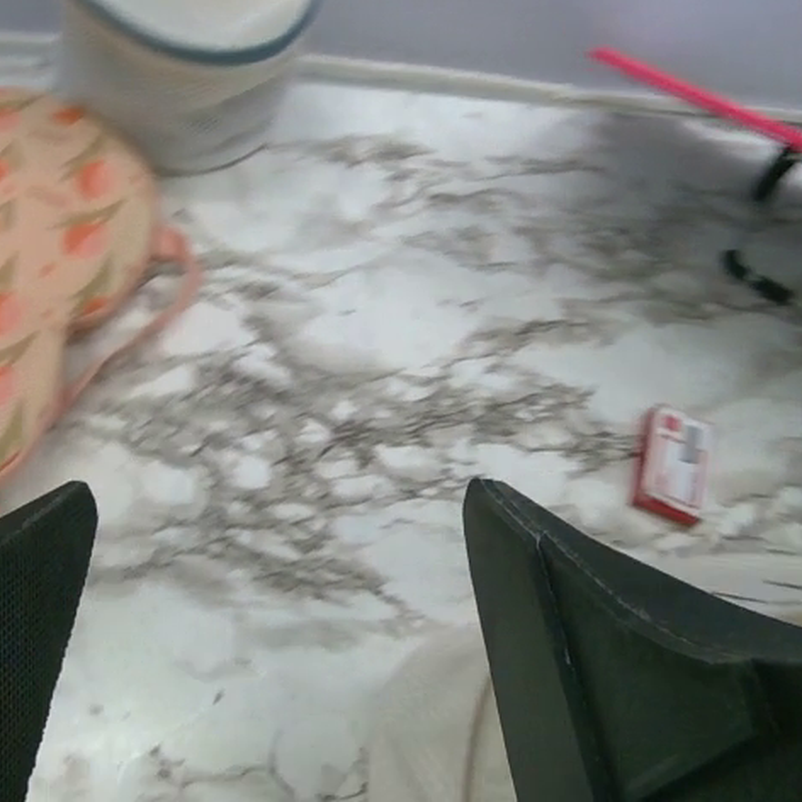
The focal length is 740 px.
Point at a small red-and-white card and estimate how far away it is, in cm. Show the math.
Location: (675, 464)
Edges: (636, 459), (709, 472)
Size in the image = sqrt((709 - 636)^2 + (472 - 459)^2) = 74 px
True size: about 4.4 cm
Distance from the camera = focal length * true size / size in the image = 740 * 4.4 / 74 = 44.0 cm
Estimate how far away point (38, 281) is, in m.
0.396
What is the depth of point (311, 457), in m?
0.414
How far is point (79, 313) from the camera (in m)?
0.405
